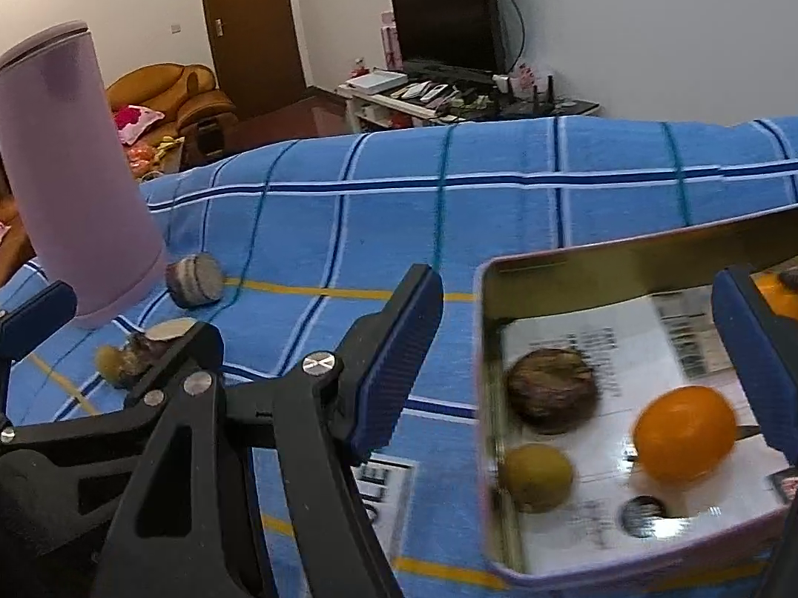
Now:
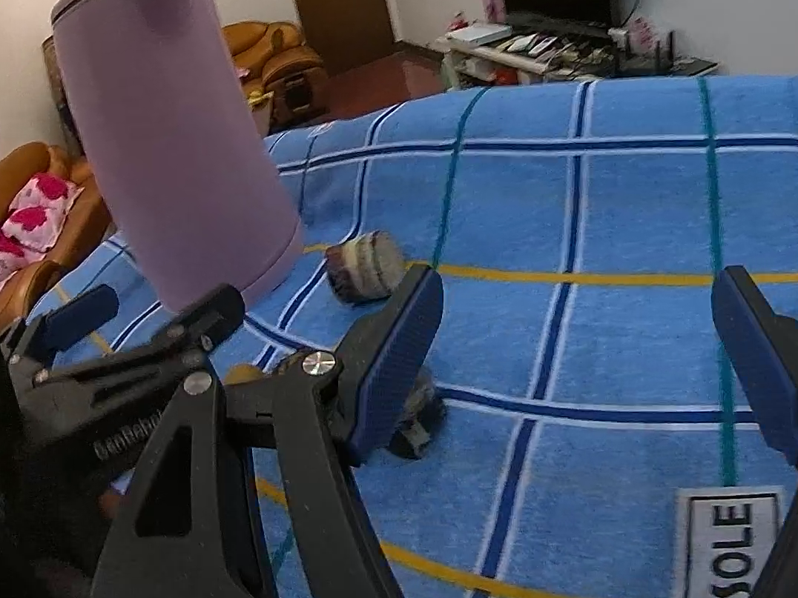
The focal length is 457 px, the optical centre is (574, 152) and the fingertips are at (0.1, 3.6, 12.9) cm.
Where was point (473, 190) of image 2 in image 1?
[272, 223]
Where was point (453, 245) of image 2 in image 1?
[255, 265]
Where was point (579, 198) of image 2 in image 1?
[340, 230]
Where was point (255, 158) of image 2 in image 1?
[131, 198]
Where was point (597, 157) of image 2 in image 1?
[355, 196]
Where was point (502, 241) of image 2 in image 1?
[287, 262]
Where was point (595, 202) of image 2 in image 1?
[351, 232]
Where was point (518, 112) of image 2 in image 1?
[308, 159]
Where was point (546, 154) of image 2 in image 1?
[323, 194]
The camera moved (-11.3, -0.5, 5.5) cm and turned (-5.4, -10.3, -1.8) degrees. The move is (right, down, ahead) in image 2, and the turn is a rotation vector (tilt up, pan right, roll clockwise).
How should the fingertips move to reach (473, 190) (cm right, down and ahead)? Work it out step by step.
Same point in image 1: (272, 223)
Lens distortion: too large to triangulate
Depth ≈ 27.0 cm
Right of the camera = (x - centre x) × depth / focal length = (473 - 574) × 27.0 / 457 = -6.0 cm
Down from the camera = (y - centre y) × depth / focal length = (190 - 152) × 27.0 / 457 = 2.2 cm
From the fingertips = (right, down, depth) - fingertips = (-6.0, 2.2, 27.0) - (0.1, 3.6, 12.9) = (-6.1, -1.4, 14.1) cm
Is that point where the fingertips would close? no
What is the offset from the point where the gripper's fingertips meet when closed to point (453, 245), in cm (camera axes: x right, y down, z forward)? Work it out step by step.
Same point in image 1: (255, 265)
Lens distortion: too large to triangulate
Depth ≈ 25.5 cm
Right of the camera ≈ -7.1 cm
Down from the camera ≈ 5.4 cm
From the fingertips = (right, down, depth) - fingertips = (-7.1, 5.4, 25.5) - (0.1, 3.6, 12.9) = (-7.2, 1.8, 12.6) cm
Is that point where the fingertips would close? no
